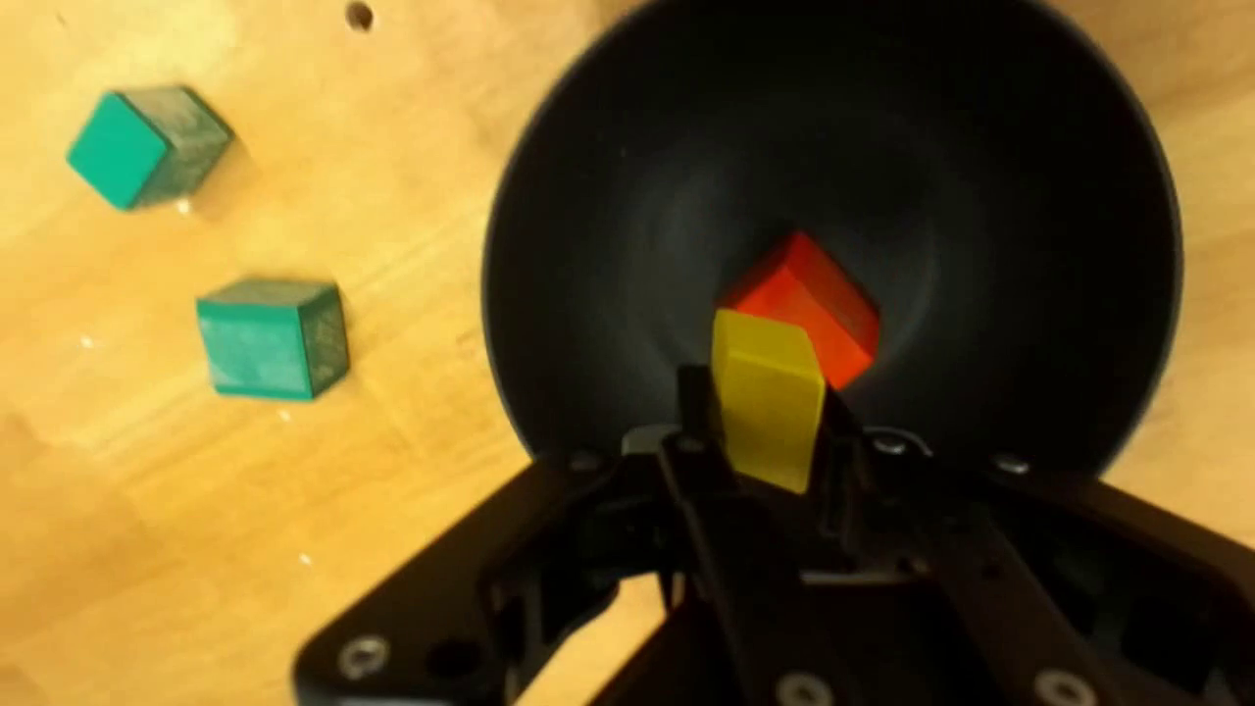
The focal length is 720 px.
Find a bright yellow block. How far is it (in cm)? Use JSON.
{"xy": [765, 364], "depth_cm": 14.6}
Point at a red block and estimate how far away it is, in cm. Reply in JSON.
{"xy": [795, 290], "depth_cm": 21.0}
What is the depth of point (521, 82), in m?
0.235
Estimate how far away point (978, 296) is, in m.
0.226
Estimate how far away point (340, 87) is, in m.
0.246
